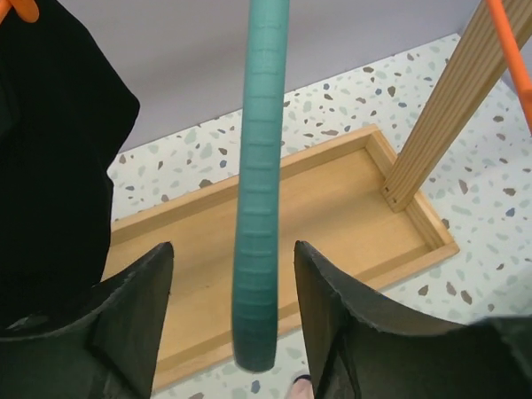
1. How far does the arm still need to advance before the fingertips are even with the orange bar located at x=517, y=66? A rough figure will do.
I'd say 3 inches.
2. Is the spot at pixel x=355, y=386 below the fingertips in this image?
Yes.
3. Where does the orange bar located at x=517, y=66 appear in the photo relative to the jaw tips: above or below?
In the photo, the orange bar located at x=517, y=66 is above the jaw tips.
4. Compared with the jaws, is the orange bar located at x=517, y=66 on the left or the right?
Looks like right.
